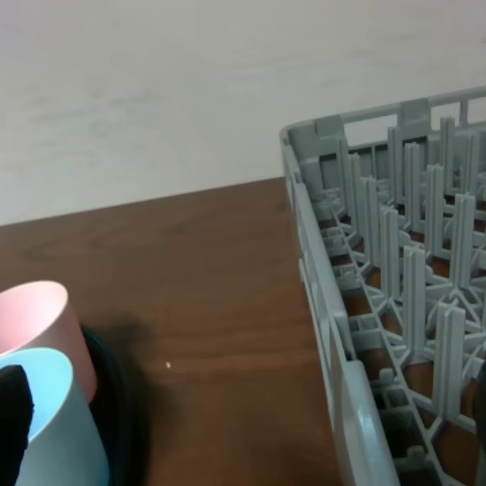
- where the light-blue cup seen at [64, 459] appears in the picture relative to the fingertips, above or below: below
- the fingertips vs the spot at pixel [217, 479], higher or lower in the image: higher
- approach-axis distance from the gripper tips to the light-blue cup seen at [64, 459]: 7.5 cm
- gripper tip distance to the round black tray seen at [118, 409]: 22.3 cm
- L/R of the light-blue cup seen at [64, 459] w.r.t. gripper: left
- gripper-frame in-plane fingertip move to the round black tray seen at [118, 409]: left: 8.8 cm, down: 14.8 cm
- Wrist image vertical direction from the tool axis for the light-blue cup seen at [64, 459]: down
